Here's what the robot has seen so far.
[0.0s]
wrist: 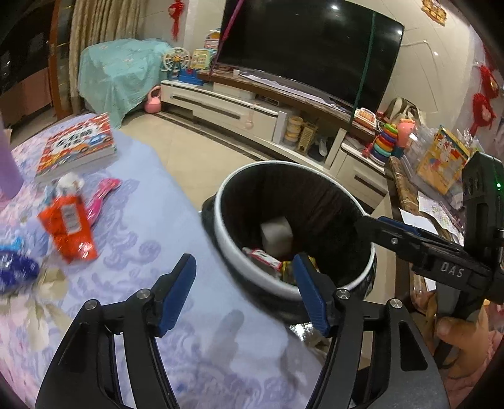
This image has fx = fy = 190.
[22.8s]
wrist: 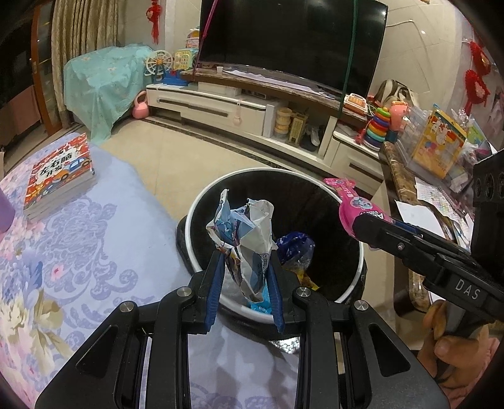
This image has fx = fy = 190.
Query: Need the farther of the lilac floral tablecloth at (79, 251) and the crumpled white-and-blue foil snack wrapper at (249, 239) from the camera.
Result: lilac floral tablecloth
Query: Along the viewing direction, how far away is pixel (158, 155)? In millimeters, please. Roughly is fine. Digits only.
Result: 1162
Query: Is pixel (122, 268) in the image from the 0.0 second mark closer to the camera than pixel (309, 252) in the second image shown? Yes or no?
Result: Yes.
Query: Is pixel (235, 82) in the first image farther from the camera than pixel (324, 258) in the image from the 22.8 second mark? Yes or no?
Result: Yes.
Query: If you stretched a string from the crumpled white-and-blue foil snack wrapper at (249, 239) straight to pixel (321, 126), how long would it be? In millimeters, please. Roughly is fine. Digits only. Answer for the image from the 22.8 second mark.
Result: 1288
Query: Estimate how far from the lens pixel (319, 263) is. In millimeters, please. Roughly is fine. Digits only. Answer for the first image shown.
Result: 294
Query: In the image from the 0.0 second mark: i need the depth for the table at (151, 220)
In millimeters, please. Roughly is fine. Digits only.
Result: 197
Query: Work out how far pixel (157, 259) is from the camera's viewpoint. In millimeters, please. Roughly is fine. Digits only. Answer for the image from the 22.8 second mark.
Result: 183
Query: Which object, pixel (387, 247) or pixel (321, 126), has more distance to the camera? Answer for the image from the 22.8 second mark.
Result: pixel (321, 126)
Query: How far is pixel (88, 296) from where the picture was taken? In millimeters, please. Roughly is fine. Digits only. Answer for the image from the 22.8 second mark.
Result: 141
